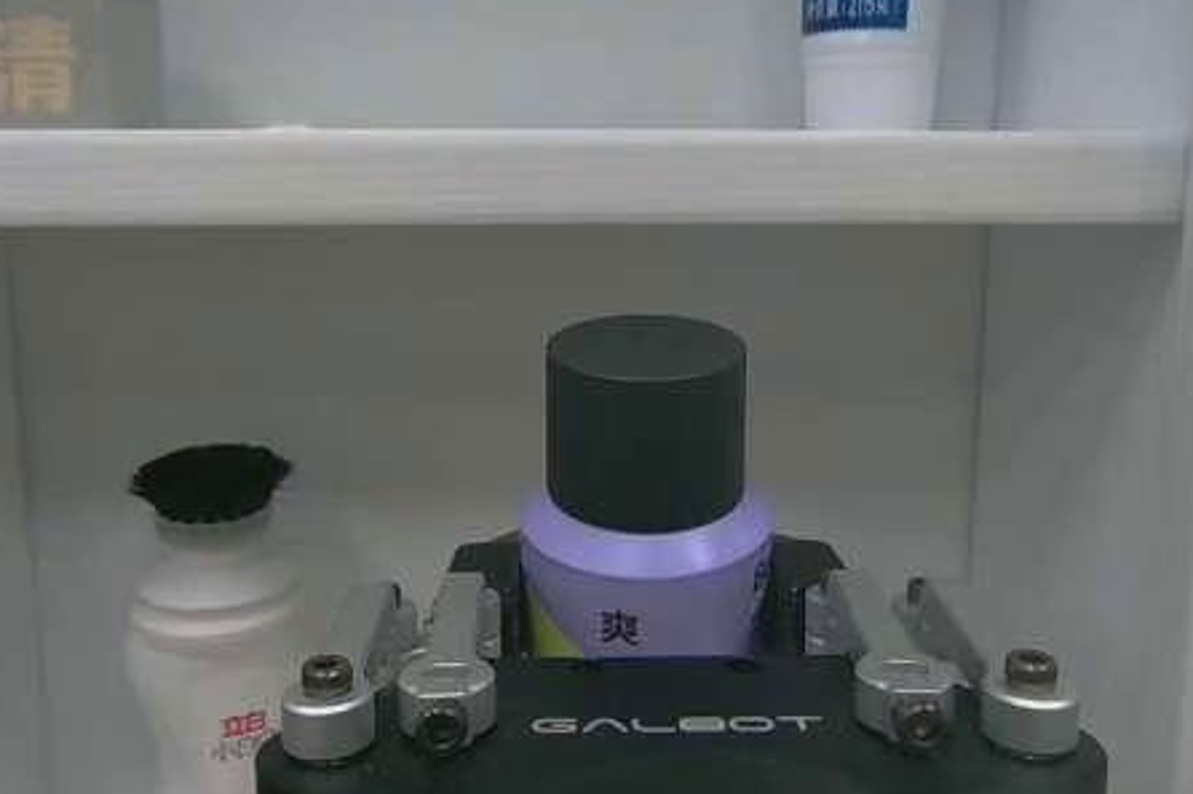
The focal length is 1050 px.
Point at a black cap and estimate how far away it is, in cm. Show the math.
Pixel: (212, 482)
Edges: (132, 493), (284, 477)
Size in the image = √((284 − 132)² + (493 − 477)²) = 153 px
Real size ≈ 3.5 cm
Distance from the camera = focal length × real size / size in the image = 1050 × 3.5 / 153 = 24.0 cm
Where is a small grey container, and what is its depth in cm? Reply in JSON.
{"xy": [57, 14], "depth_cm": 22.0}
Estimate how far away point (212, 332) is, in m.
0.292
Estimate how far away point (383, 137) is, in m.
0.193
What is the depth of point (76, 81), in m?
0.222
